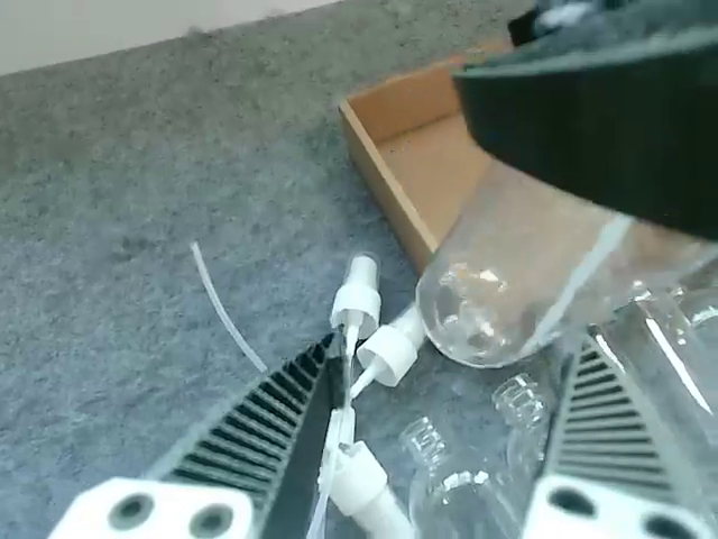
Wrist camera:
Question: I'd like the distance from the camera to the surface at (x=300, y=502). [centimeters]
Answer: about 9.6 centimeters

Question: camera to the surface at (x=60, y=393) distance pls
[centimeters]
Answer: about 24.6 centimeters

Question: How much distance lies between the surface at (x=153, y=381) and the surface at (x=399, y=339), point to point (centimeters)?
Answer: about 12.1 centimeters

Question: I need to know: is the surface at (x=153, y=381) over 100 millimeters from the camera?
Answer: yes

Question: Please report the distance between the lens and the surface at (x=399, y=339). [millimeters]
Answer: about 223 millimeters

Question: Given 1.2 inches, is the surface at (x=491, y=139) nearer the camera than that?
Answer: no

